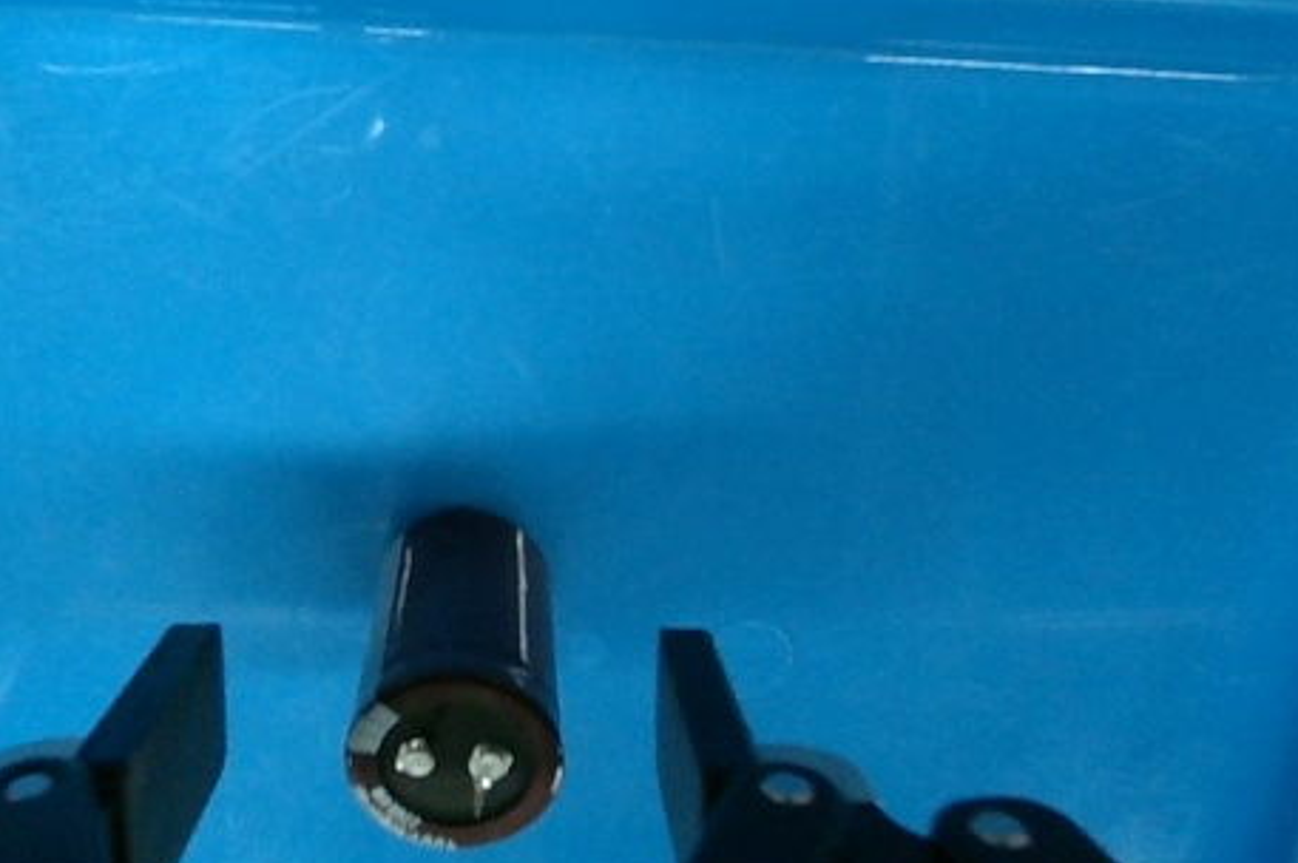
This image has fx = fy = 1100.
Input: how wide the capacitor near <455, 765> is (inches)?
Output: 1.1 inches.
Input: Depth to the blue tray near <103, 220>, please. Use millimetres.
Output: 175 millimetres.
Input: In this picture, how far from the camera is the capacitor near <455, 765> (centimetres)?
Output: 15.2 centimetres.
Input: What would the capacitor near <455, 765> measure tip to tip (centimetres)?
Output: 5.3 centimetres.
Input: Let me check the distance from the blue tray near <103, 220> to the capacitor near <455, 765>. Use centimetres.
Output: 9.9 centimetres.
